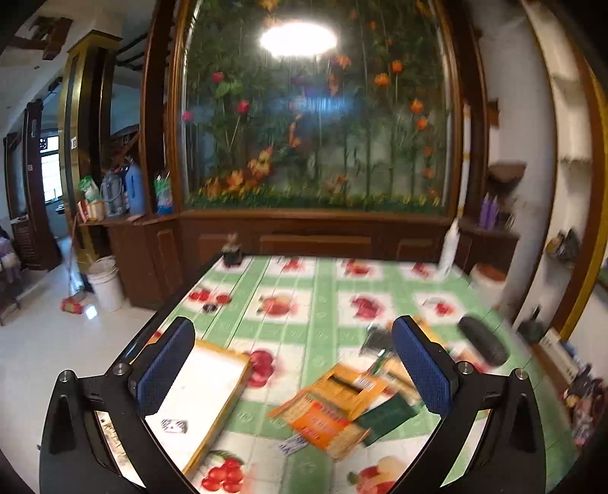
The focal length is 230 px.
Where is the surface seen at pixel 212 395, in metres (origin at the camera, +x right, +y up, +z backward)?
(-0.123, -0.225, -0.297)

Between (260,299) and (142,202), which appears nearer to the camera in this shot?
(260,299)

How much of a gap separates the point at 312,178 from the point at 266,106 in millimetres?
520

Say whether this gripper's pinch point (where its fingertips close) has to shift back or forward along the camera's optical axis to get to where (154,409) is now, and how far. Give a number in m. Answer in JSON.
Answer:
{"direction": "back", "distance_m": 0.072}

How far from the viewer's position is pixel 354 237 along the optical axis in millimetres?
1389

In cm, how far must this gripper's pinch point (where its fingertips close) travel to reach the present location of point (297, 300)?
42.7

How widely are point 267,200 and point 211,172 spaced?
0.41m

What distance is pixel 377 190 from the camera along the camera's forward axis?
1.37m

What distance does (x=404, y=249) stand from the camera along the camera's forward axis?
1.39m

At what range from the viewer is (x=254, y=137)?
127.3 centimetres

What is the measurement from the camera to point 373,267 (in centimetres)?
69.7

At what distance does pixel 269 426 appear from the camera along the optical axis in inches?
10.09

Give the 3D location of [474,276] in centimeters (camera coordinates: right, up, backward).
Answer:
(106.7, -15.7, -106.5)

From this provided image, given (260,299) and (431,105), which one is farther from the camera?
(431,105)

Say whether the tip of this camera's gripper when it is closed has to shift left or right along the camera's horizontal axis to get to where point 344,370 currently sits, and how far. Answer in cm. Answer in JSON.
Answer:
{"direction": "right", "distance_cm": 8.2}

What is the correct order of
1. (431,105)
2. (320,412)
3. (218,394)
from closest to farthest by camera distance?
(320,412)
(218,394)
(431,105)

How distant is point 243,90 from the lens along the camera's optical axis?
1149mm

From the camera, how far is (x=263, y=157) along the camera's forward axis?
4.266ft

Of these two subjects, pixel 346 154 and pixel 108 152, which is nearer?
pixel 346 154

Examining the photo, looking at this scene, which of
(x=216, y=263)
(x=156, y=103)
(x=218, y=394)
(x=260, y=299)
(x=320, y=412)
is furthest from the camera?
(x=156, y=103)

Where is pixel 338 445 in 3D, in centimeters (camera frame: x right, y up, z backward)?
(5.7, -24.4, -21.2)

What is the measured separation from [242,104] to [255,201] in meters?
0.62

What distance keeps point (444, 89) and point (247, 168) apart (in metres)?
1.42

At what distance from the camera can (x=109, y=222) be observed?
1300 mm

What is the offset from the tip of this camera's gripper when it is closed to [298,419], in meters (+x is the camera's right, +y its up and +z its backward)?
(0.009, -0.192, -0.121)

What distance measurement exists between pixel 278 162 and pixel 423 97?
104.2cm

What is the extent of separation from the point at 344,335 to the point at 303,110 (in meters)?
1.23
